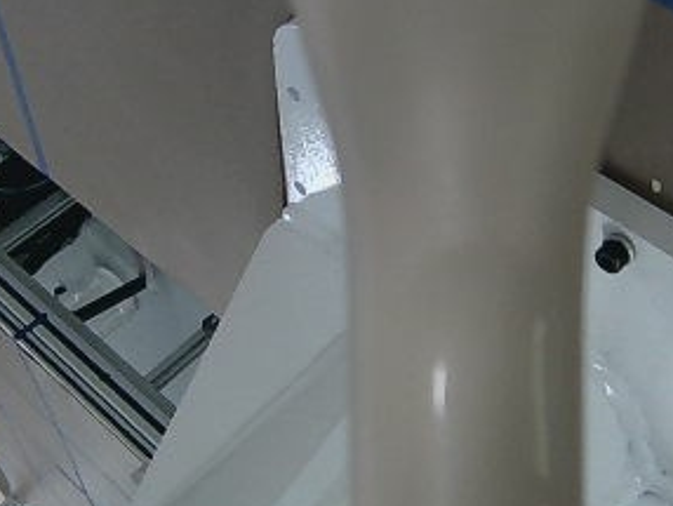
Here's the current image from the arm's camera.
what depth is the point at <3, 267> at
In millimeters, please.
Maybe 1471 millimeters.
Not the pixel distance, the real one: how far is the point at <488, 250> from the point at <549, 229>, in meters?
It comes to 0.022 meters.
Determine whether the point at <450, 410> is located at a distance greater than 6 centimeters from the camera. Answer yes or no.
yes
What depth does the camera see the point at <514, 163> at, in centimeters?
The point at <514, 163> sits about 18.8 centimeters away.
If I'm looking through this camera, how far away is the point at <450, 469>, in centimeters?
13.6 centimeters, roughly.
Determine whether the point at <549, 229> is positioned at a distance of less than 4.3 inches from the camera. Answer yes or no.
no
